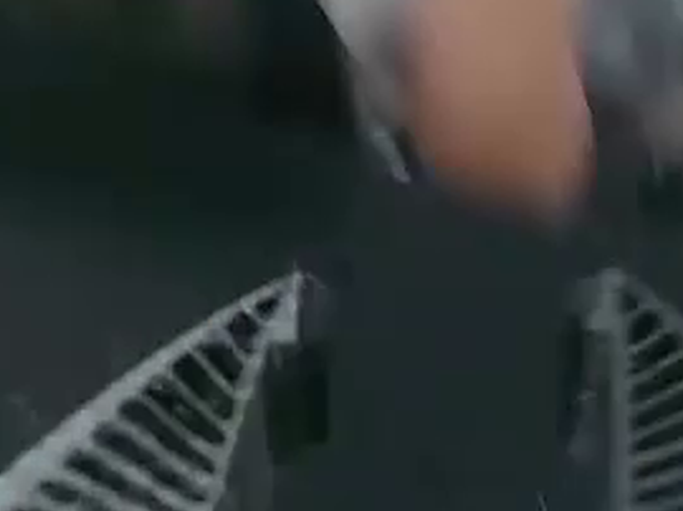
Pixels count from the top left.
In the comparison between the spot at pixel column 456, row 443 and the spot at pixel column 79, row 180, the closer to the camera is the spot at pixel column 456, row 443.
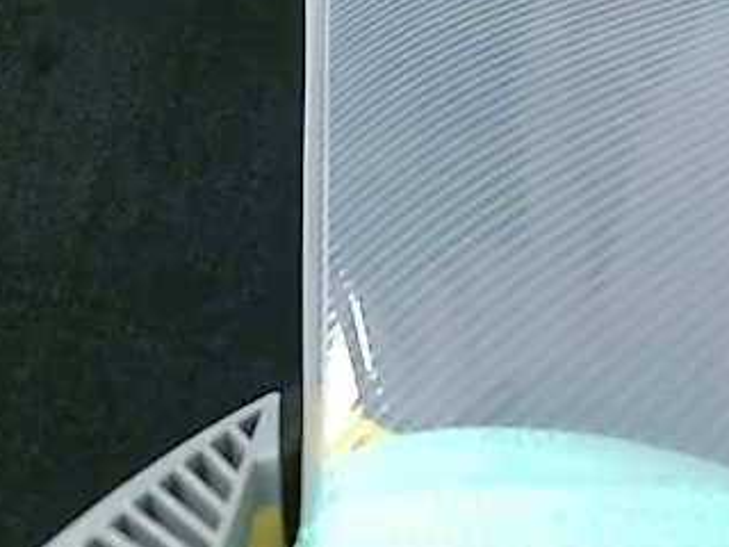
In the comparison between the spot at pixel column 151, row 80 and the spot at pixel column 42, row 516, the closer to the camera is the spot at pixel column 42, row 516.
